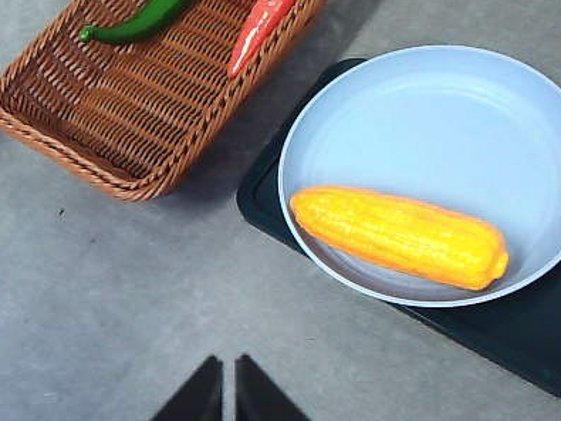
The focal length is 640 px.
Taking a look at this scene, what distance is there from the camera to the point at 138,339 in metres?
0.44

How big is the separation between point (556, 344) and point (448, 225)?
93 millimetres

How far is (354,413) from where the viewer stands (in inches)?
15.51

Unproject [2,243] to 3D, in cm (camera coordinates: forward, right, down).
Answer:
(50.4, -22.6, 2.7)

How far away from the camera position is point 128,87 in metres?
0.54

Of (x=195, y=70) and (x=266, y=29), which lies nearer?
(x=266, y=29)

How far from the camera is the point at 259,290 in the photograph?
444mm

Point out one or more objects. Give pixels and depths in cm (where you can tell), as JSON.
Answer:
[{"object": "corn", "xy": [399, 238], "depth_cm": 39.1}, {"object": "light blue plate", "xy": [442, 107], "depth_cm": 47.8}, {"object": "basket", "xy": [67, 137]}, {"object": "green pepper", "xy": [159, 3], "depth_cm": 55.1}]

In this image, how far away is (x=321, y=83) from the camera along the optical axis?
0.52m

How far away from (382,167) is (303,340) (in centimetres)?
13.7

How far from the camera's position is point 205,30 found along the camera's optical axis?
0.56m

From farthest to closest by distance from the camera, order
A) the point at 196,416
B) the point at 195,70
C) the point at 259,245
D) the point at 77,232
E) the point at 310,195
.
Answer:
the point at 195,70, the point at 77,232, the point at 259,245, the point at 310,195, the point at 196,416

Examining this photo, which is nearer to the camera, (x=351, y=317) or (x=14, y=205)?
(x=351, y=317)

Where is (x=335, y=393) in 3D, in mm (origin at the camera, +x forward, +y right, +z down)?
(401, 34, 114)

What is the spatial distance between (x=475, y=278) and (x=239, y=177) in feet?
0.64

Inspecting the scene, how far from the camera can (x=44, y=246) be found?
0.49m

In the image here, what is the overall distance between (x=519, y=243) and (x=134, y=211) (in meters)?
0.28

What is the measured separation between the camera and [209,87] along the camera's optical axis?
0.53 metres
